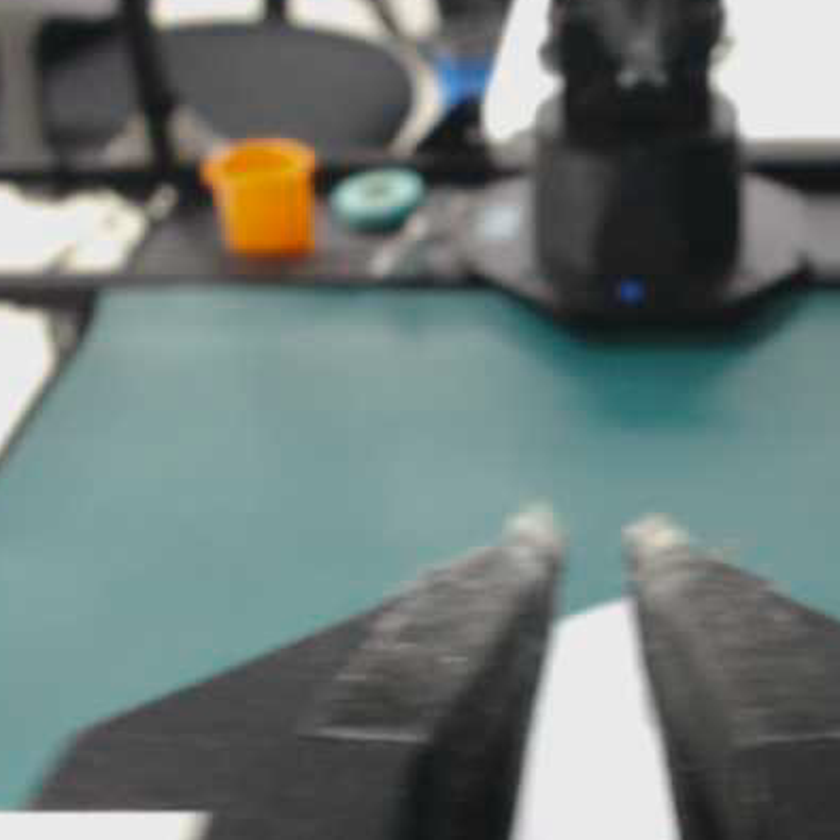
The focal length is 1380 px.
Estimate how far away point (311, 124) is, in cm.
171.8
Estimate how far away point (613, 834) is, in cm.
48.2
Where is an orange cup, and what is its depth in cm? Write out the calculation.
Pixel: (260, 179)
Endpoints: (213, 196), (313, 196)
Size in the image = 313 - 213 = 100 px
True size ≈ 6.0 cm
Distance from the camera = focal length · true size / size in the image = 1380 · 6.0 / 100 = 82.8 cm
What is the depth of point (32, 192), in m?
0.95
